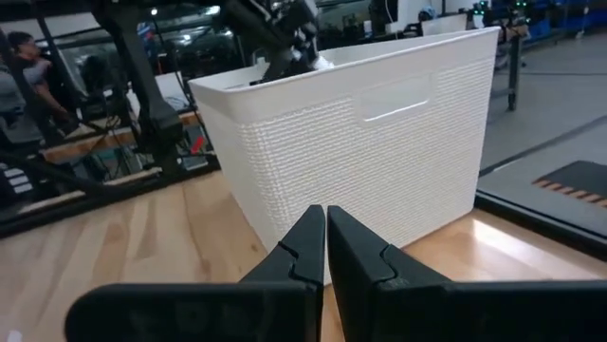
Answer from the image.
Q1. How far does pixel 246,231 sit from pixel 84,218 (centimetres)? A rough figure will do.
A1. Straight line: 39 cm.

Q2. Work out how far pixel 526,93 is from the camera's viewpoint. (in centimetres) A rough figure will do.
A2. 370 cm, roughly.

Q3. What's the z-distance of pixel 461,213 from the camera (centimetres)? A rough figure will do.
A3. Roughly 38 cm from the viewpoint.

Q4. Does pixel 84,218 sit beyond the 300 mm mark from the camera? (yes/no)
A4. yes

